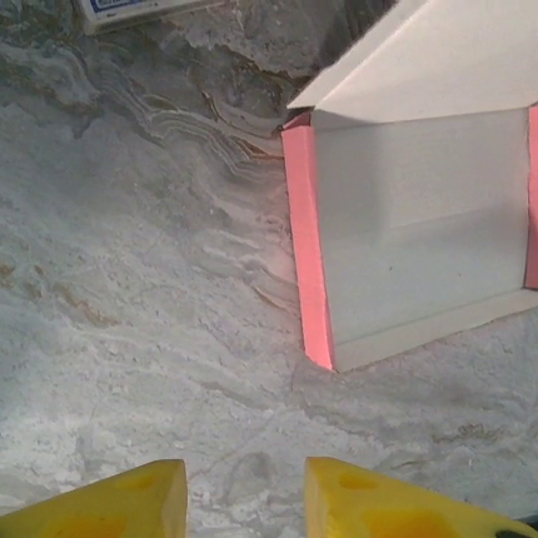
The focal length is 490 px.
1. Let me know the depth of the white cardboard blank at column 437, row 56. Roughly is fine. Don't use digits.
Twenty-one centimetres
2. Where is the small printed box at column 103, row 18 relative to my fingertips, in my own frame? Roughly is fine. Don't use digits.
Six centimetres to the left; nine centimetres up; sixteen centimetres forward
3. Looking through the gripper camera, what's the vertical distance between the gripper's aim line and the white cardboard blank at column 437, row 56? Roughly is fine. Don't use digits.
Eight centimetres up
